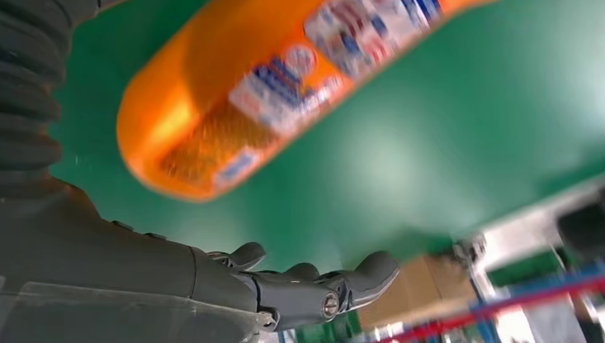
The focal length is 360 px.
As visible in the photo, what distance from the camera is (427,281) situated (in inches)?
28.93

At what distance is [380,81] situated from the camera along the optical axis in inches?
11.02

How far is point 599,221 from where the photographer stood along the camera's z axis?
27.53 inches

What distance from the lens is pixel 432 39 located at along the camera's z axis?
255 mm

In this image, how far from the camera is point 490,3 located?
0.784 feet
